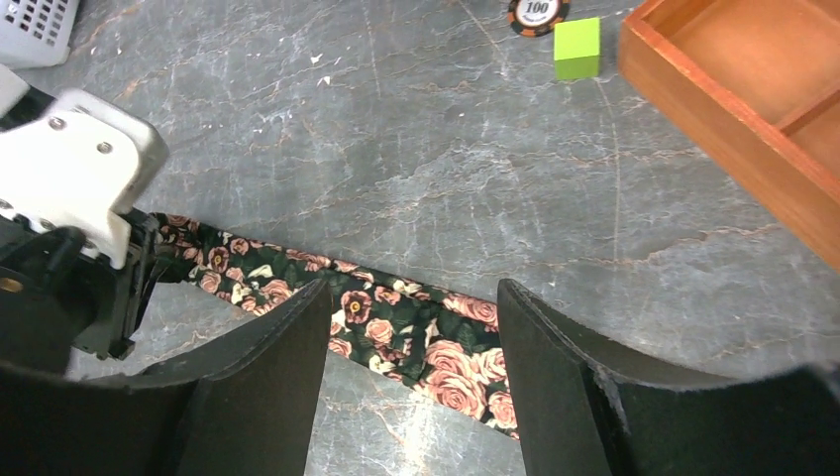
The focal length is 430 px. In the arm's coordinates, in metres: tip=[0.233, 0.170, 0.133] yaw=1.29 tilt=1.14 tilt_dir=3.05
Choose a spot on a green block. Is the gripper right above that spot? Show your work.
Green block: pixel (576, 34)
Spot straight below the gripper: (489, 307)
Offset right in the image ≈ 0.062 m
Offset up in the image ≈ 0.154 m
Image right, in the arm's axes = (cos(yaw), sin(yaw)) = (cos(1.29), sin(1.29)) = (0.277, 0.961)
Image up, in the arm's axes = (-sin(yaw), cos(yaw)) = (-0.961, 0.277)
Move = offset right * image right + offset up * image up = 0.062 * (0.277, 0.961) + 0.154 * (-0.961, 0.277) = (-0.131, 0.102) m
Goal = tip + move = (0.233, 0.170) + (-0.131, 0.102) = (0.102, 0.272) m
Length of the move = sqrt((-0.131)^2 + 0.102^2) = 0.166 m
Lined up (within 0.02 m)? 0.166 >= 0.02, so no
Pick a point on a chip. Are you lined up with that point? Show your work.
Chip: pixel (535, 27)
Spot straight below the gripper: (489, 307)
Offset right in the image ≈ 0.038 m
Offset up in the image ≈ 0.182 m
Image right, in the arm's axes = (cos(yaw), sin(yaw)) = (cos(1.29), sin(1.29)) = (0.277, 0.961)
Image up, in the arm's axes = (-sin(yaw), cos(yaw)) = (-0.961, 0.277)
Move = offset right * image right + offset up * image up = 0.038 * (0.277, 0.961) + 0.182 * (-0.961, 0.277) = (-0.164, 0.087) m
Goal = tip + move = (0.233, 0.170) + (-0.164, 0.087) = (0.069, 0.257) m
Length of the move = sqrt((-0.164)^2 + 0.087^2) = 0.186 m
Lined up (within 0.02 m)? 0.186 >= 0.02, so no
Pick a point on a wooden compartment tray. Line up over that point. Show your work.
Wooden compartment tray: pixel (730, 61)
Spot straight below the gripper: (489, 307)
Offset right in the image ≈ 0.140 m
Offset up in the image ≈ 0.131 m
Image right, in the arm's axes = (cos(yaw), sin(yaw)) = (cos(1.29), sin(1.29)) = (0.277, 0.961)
Image up, in the arm's axes = (-sin(yaw), cos(yaw)) = (-0.961, 0.277)
Move = offset right * image right + offset up * image up = 0.140 * (0.277, 0.961) + 0.131 * (-0.961, 0.277) = (-0.087, 0.171) m
Goal = tip + move = (0.233, 0.170) + (-0.087, 0.171) = (0.146, 0.341) m
Length of the move = sqrt((-0.087)^2 + 0.171^2) = 0.192 m
Lined up before moving (within 0.02 m)? 0.192 >= 0.02, so no
